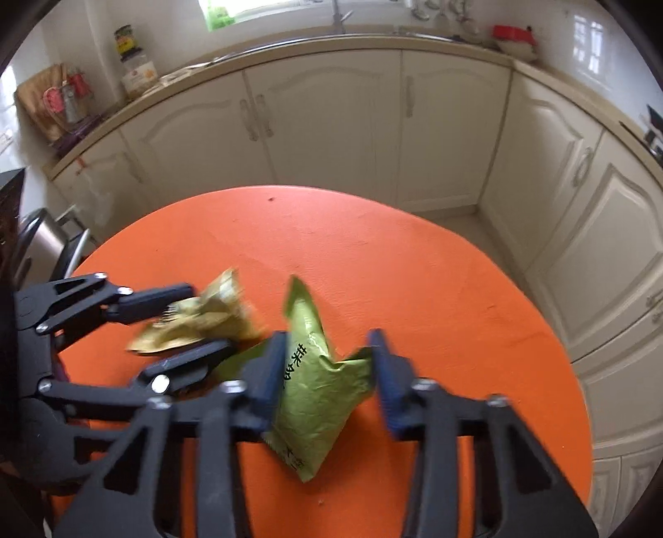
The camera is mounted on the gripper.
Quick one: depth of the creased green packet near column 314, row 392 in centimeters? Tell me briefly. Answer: Around 8.7 centimetres.
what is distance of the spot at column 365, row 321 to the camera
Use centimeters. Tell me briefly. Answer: Somewhere near 13.1 centimetres.
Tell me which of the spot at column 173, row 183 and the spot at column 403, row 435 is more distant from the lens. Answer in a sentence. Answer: The farther one is the spot at column 173, row 183.
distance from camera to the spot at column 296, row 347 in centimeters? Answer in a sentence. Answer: It's about 9.8 centimetres away.
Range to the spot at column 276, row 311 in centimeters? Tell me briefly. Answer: Roughly 14.1 centimetres from the viewpoint.
